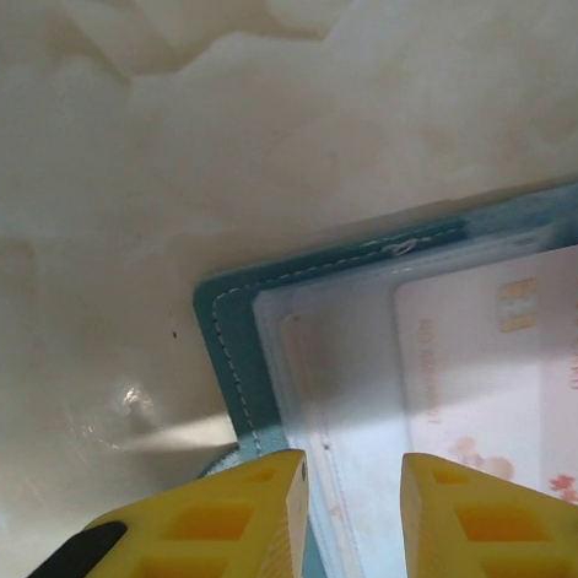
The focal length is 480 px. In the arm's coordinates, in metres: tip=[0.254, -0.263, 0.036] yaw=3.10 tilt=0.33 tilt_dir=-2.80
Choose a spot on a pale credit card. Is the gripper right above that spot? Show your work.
Pale credit card: at (513, 344)
Where the gripper would land: (335, 432)
Gap right in the picture ≈ 0.039 m
Gap up in the picture ≈ 0.019 m
Picture right, in the arm's axes = (cos(yaw), sin(yaw)) = (cos(3.10), sin(3.10)) = (-0.999, 0.042)
Picture up, in the arm's axes = (-sin(yaw), cos(yaw)) = (-0.042, -0.999)
Move = gap right * picture right + gap up * picture up = 0.039 * (-0.999, 0.042) + 0.019 * (-0.042, -0.999) = (-0.040, -0.017) m
New position = tip + move = (0.254, -0.263) + (-0.040, -0.017) = (0.214, -0.280) m
Length of the move = sqrt((-0.040)^2 + (-0.017)^2) = 0.043 m
Lined up (within 0.02 m)? 0.043 >= 0.02, so no
